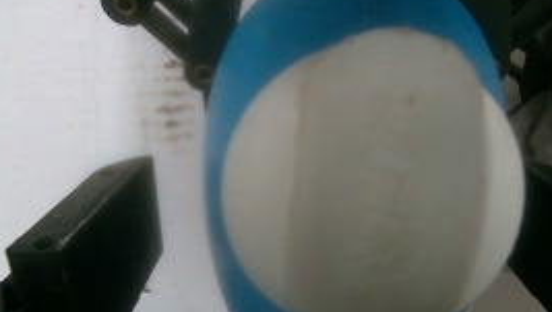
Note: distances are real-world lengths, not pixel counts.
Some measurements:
The distance separating point (65, 279) and point (257, 48) is roughly 48 millimetres.
From the lens, point (83, 77) is about 350 millimetres away.
The z-distance from the camera to point (73, 153) is 356 millimetres.
From the viewpoint of this photo, point (296, 199) is 57 millimetres away.
